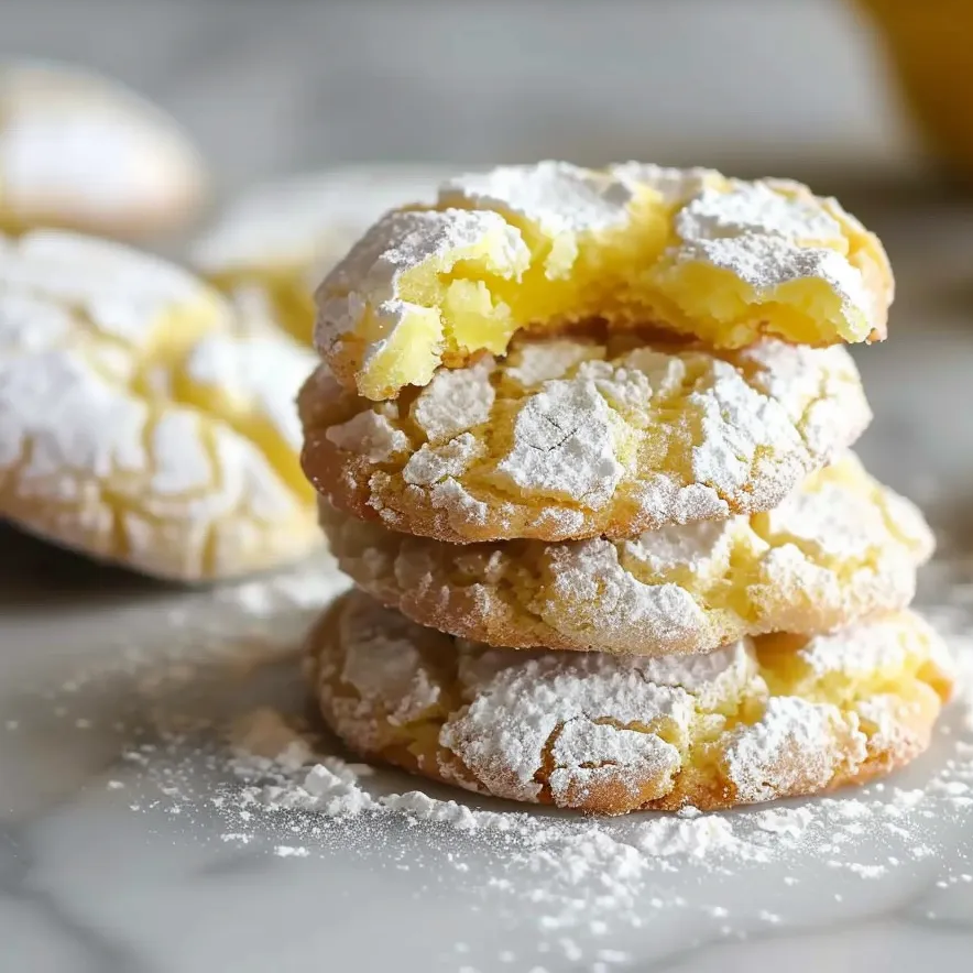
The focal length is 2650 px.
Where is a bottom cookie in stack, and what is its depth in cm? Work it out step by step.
Position in the image: (631, 711)
Edge pixels: (320, 702), (933, 721)
Apparent size = √((933 - 320)² + (721 - 702)²) = 613 px
Real size ≈ 6.3 cm
Distance from the camera = focal length × real size / apparent size = 2650 × 6.3 / 613 = 27.2 cm
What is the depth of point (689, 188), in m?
0.285
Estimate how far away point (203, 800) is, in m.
0.271
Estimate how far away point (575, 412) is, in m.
0.265
